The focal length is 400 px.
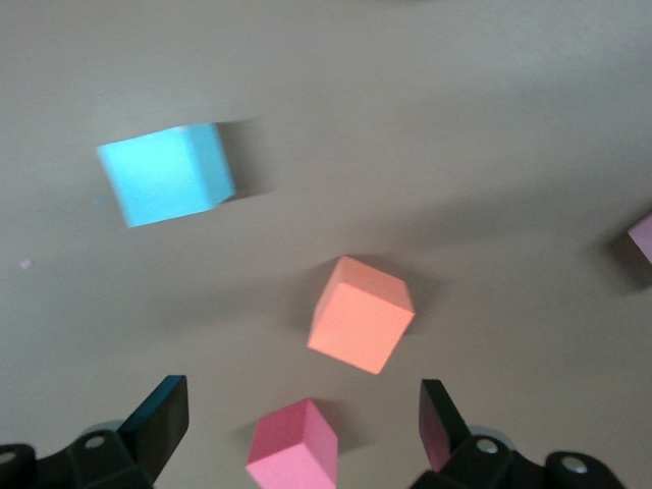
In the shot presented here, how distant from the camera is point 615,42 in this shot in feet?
0.924

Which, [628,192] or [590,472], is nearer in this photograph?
[590,472]

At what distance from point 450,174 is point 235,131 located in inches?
6.90

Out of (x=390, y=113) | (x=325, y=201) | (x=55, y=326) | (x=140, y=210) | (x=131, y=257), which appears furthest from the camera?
(x=55, y=326)

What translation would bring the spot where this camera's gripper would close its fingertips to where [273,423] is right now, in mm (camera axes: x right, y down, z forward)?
(-44, 109, 223)

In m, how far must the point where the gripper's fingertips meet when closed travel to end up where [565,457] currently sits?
0.097

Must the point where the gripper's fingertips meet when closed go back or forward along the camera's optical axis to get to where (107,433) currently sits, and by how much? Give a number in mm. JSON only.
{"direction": "back", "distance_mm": 57}

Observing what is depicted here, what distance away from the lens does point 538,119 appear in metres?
0.300

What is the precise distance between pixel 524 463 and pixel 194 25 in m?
0.328

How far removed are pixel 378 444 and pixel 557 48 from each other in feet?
1.273

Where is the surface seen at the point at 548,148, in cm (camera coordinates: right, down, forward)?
(17.2, -7.9, 30.7)

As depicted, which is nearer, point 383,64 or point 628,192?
point 383,64

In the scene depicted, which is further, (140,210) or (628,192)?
(628,192)

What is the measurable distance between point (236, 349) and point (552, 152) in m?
0.324

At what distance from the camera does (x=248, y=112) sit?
0.309 m

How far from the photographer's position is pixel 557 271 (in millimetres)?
338

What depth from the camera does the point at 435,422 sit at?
0.415ft

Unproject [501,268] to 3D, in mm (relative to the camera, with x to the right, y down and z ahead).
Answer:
(149, 17, 340)

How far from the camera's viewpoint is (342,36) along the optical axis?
289 millimetres

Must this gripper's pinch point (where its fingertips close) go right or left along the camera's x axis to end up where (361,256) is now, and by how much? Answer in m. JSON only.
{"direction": "right", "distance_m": 0.038}

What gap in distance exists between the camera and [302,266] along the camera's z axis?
34.8 cm

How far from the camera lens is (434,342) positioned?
0.367 meters

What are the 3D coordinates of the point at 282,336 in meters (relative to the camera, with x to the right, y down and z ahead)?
(-0.044, 0.083, 0.372)

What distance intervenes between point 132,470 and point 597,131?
357mm

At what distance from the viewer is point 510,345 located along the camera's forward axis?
36.4 cm

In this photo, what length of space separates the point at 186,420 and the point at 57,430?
0.387 metres

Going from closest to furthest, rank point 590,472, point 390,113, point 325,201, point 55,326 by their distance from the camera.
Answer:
point 590,472 → point 390,113 → point 325,201 → point 55,326
